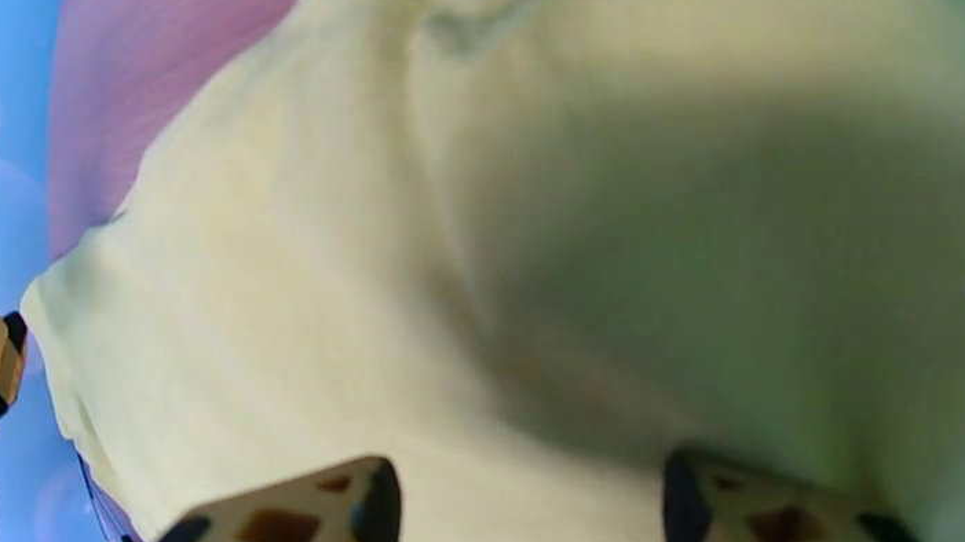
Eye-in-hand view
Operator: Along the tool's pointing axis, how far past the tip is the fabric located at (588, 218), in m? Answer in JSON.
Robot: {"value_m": 0.027}
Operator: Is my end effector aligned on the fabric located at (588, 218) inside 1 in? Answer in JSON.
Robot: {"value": false}
